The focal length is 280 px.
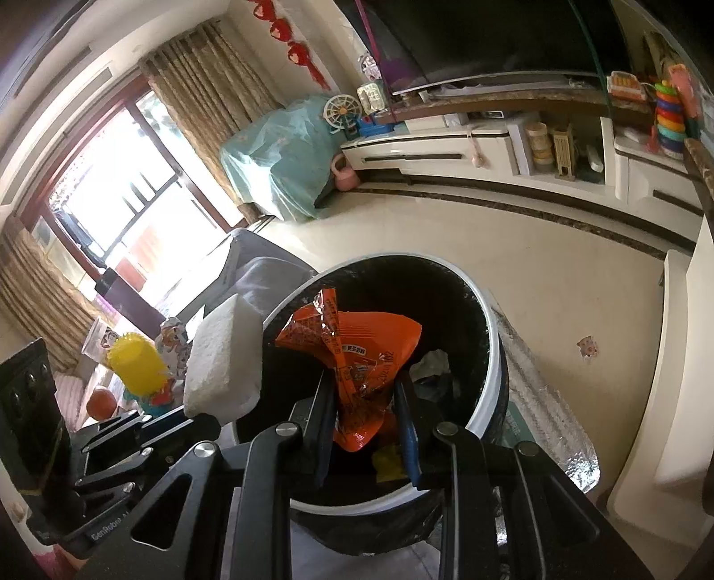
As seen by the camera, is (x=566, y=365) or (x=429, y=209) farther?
(x=429, y=209)

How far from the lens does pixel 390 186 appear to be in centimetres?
148.9

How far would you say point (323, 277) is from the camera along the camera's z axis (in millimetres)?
246

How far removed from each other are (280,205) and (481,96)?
4.482ft

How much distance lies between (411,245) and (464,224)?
0.229 m

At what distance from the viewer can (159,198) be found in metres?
2.562

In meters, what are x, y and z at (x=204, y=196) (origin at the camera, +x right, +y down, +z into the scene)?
(-1.437, -1.009, 2.072)

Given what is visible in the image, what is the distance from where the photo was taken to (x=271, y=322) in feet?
0.782

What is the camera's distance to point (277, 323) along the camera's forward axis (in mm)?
240

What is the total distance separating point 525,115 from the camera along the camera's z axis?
0.699m

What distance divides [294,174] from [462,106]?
42.18 inches

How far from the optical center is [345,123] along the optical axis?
1.427 meters

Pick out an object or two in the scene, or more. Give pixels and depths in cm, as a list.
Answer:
- crumpled orange wrapper (351, 347): 11.8 cm

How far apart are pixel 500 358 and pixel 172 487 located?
145 mm

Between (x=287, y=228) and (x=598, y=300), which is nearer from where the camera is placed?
(x=598, y=300)

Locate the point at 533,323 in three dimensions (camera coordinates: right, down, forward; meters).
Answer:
(0.444, 0.042, 0.611)

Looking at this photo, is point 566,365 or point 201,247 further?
point 201,247

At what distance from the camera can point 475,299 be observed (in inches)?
6.13
